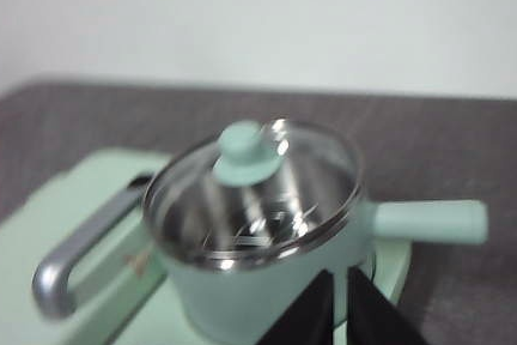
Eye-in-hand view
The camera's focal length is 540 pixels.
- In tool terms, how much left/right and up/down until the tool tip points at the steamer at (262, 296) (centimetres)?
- 4.8 centimeters to the left and 13.3 centimeters down, then it's aligned.
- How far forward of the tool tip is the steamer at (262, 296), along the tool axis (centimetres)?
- Looks like 18.1 centimeters.
